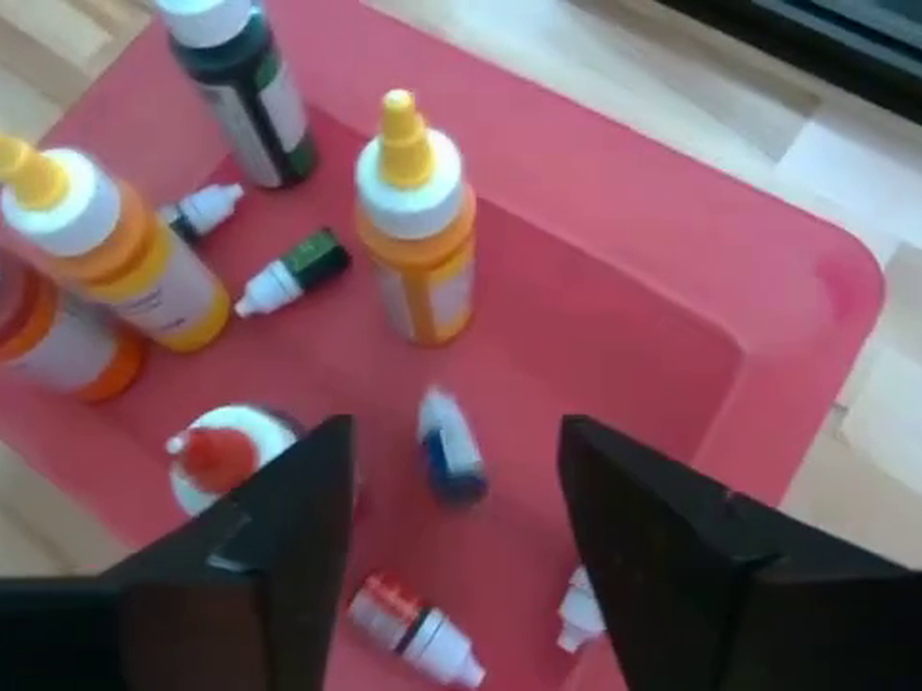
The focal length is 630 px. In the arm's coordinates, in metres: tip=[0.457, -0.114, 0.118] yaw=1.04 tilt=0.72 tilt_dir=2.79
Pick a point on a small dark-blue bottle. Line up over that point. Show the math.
Small dark-blue bottle: at (450, 452)
Going straight down, the gripper lands at: (497, 511)
Gap right in the picture ≈ -0.016 m
Gap up in the picture ≈ 0.019 m
Picture right, in the arm's axes = (cos(yaw), sin(yaw)) = (cos(1.04), sin(1.04)) = (0.506, 0.862)
Picture up, in the arm's axes = (-sin(yaw), cos(yaw)) = (-0.862, 0.506)
Move = gap right · picture right + gap up · picture up = -0.016 · (0.506, 0.862) + 0.019 · (-0.862, 0.506) = (-0.024, -0.004) m
Goal = tip + move = (0.457, -0.114) + (-0.024, -0.004) = (0.433, -0.118) m
Length of the move = √((-0.024)² + (-0.004)²) = 0.024 m
Lined up before moving (within 0.02 m)? 0.024 ≥ 0.02, so no
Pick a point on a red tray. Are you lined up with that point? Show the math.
Red tray: at (800, 288)
Going straight down, the gripper lands at: (497, 511)
Gap right in the picture ≈ 0.104 m
Gap up in the picture ≈ 0.067 m
Picture right, in the arm's axes = (cos(yaw), sin(yaw)) = (cos(1.04), sin(1.04)) = (0.506, 0.862)
Picture up, in the arm's axes = (-sin(yaw), cos(yaw)) = (-0.862, 0.506)
Move = gap right · picture right + gap up · picture up = 0.104 · (0.506, 0.862) + 0.067 · (-0.862, 0.506) = (-0.005, 0.124) m
Goal = tip + move = (0.457, -0.114) + (-0.005, 0.124) = (0.452, 0.010) m
Length of the move = √((-0.005)² + 0.124²) = 0.124 m
Lined up (within 0.02 m)? 0.124 ≥ 0.02, so no
